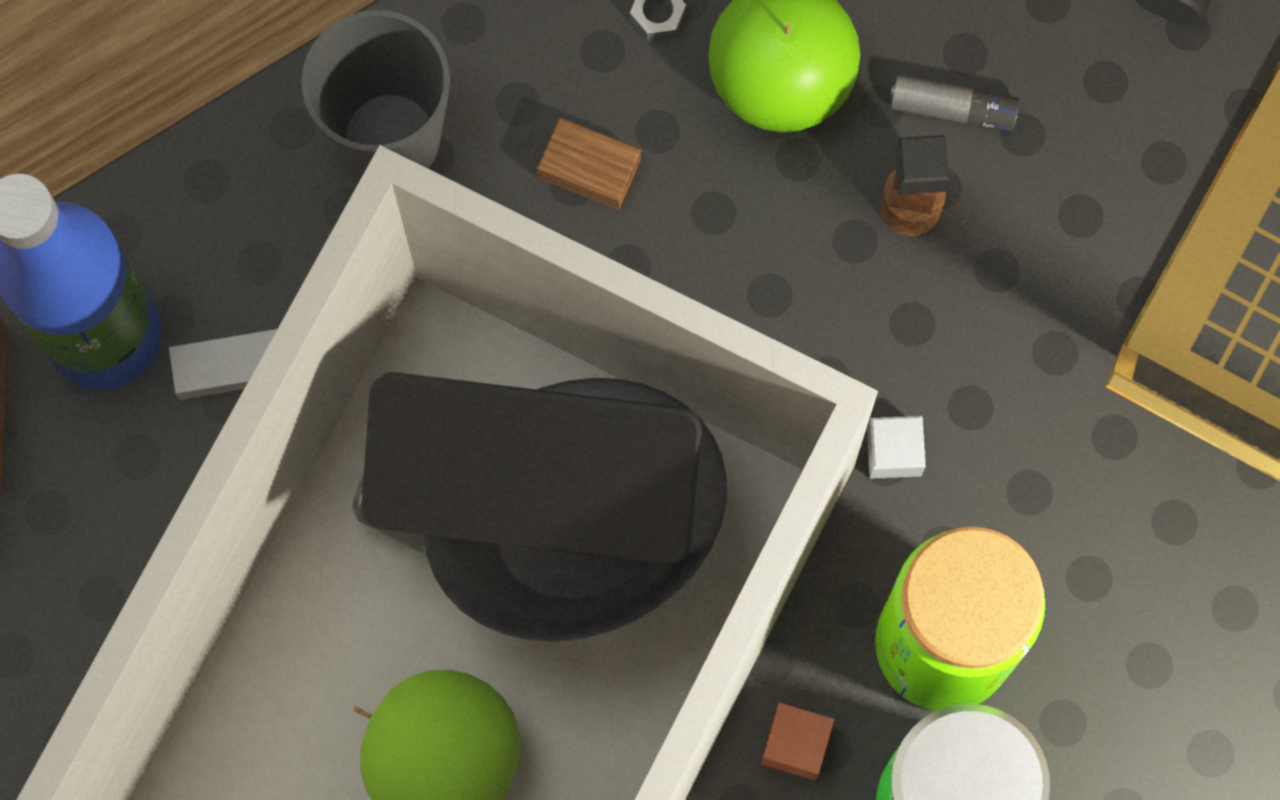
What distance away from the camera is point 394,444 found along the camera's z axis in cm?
150.6

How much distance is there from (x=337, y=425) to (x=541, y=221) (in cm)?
15.1

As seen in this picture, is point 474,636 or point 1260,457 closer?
point 1260,457

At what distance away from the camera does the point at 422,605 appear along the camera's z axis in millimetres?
1607

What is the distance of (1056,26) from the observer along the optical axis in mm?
1680

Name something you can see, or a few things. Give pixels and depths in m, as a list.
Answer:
- cup [378, 87]: 1.657 m
- cube [896, 447]: 1.602 m

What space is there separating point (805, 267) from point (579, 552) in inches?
9.13

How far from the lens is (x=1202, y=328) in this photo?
1.629 meters

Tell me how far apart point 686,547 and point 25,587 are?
1.161 feet

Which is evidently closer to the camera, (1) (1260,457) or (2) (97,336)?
(1) (1260,457)

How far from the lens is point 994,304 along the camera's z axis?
1.646 metres

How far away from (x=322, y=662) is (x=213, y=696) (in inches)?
2.25

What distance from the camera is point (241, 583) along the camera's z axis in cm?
159.1

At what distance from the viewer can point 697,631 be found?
1604 mm

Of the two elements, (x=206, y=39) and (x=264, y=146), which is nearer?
(x=264, y=146)

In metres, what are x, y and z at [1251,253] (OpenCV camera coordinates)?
(0.316, -0.076, 1.638)

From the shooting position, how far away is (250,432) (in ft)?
4.779

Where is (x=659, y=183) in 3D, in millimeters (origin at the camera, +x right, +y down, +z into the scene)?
(10, -113, 1661)
